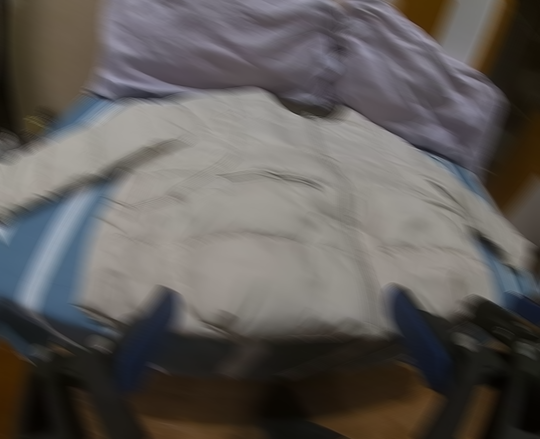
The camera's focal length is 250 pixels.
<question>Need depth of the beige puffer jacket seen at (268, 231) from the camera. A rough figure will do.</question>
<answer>about 0.24 m</answer>
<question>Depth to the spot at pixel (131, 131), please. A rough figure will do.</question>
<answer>about 0.33 m</answer>
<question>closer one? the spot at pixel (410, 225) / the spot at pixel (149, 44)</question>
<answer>the spot at pixel (410, 225)</answer>
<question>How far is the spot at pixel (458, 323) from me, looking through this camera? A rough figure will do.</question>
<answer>about 0.25 m</answer>
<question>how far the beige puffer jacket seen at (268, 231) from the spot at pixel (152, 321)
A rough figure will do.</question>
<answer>about 0.17 m</answer>
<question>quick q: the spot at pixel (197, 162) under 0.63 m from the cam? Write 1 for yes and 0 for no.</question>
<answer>1</answer>
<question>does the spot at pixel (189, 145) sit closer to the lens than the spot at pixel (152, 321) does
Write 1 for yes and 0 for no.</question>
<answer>0</answer>
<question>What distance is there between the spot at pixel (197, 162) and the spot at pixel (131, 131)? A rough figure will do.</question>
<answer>about 0.13 m</answer>
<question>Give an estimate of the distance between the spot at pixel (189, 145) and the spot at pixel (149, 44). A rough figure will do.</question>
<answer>about 0.33 m</answer>
